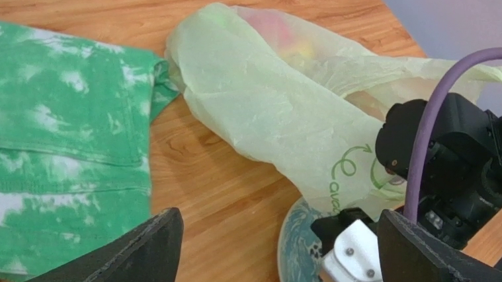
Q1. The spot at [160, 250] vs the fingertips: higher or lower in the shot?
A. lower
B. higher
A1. A.

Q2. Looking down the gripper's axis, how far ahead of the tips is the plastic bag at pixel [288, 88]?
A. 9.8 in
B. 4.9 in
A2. A.

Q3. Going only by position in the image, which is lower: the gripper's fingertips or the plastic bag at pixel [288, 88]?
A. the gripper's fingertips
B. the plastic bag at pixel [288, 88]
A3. A.

